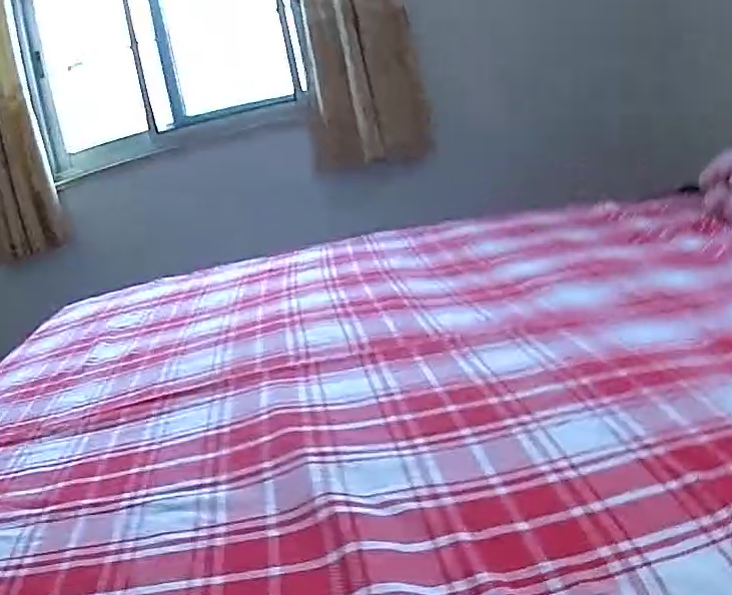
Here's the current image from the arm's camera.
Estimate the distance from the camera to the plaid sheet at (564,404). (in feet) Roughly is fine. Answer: Roughly 2 feet
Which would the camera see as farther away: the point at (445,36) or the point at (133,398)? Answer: The point at (445,36)
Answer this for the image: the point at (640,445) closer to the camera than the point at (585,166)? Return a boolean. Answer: True
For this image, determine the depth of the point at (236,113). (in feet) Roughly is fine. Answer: Roughly 7 feet
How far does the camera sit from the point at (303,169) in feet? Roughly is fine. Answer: Roughly 8 feet
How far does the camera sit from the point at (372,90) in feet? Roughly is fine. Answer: Roughly 7 feet
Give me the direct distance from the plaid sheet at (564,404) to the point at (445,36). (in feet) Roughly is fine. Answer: Roughly 6 feet
